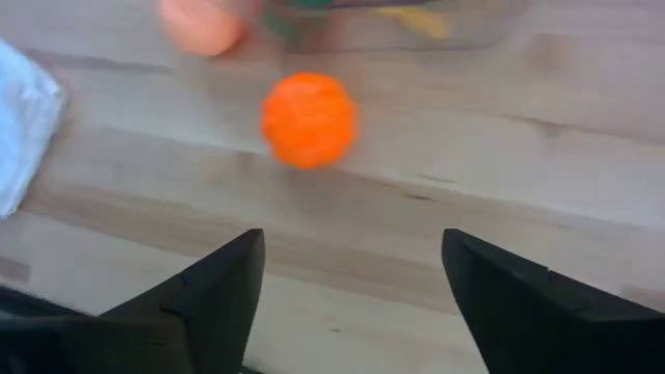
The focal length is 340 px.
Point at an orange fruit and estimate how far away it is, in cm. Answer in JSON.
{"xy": [310, 118], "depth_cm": 17.2}
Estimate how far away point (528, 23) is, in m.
0.179
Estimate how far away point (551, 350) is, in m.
0.064
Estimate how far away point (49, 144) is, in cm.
25.3
